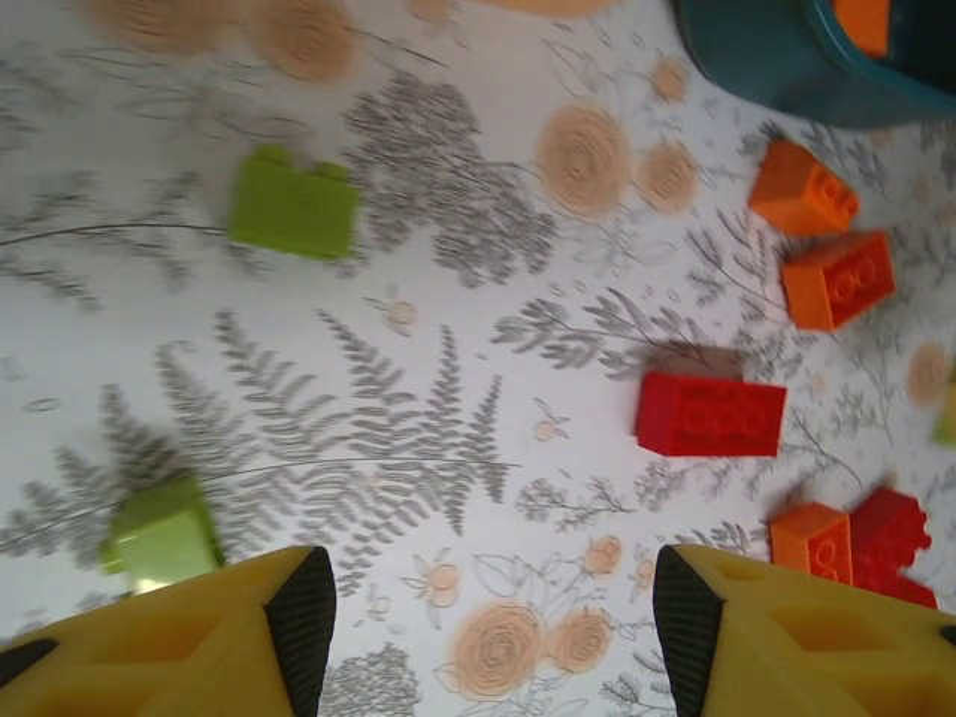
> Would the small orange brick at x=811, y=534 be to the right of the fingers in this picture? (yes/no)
yes
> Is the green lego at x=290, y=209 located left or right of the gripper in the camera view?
left
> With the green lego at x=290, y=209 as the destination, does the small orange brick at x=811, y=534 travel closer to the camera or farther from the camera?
closer
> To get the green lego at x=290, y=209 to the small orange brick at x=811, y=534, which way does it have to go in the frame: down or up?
down
